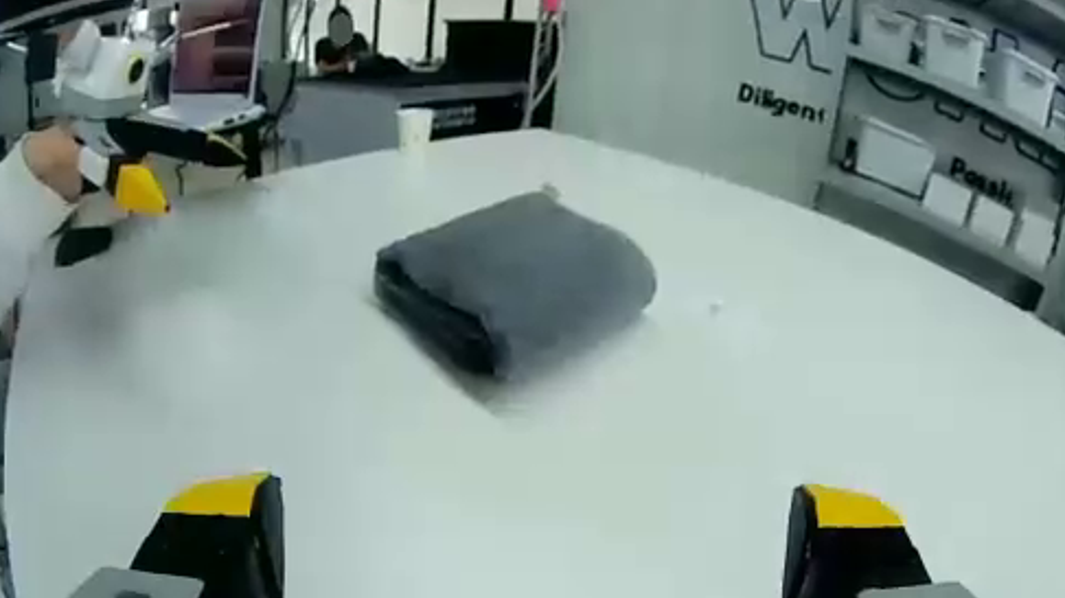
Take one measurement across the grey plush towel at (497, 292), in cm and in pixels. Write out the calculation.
Real span ~ 19.0 cm
Opposite edges: (413, 326), (629, 241)
Span in the image = sqrt((629 - 413)**2 + (326 - 241)**2) = 232 px
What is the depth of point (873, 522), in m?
0.07
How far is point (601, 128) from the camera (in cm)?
279.2
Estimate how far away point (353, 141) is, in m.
2.37
